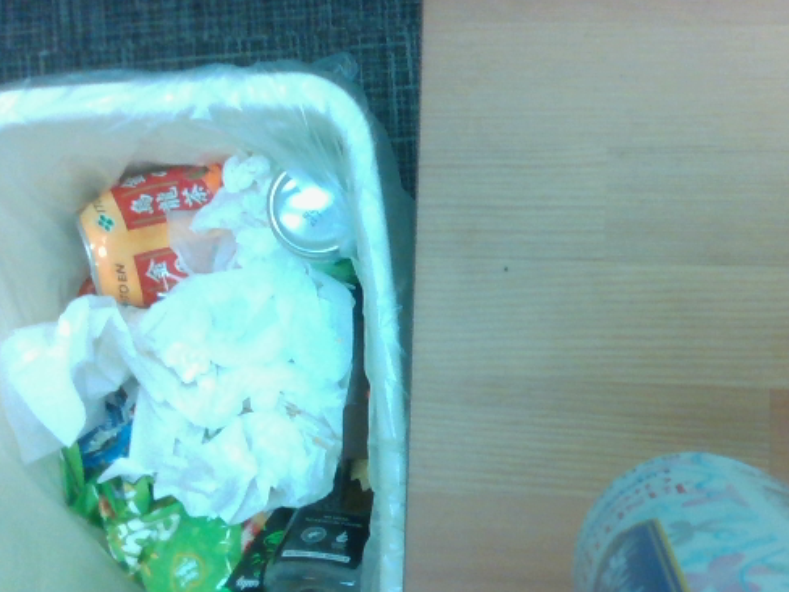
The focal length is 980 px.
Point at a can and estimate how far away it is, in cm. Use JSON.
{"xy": [136, 267], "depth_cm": 55.8}
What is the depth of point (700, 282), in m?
0.35
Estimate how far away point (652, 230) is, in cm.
35.0
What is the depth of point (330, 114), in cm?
46.7
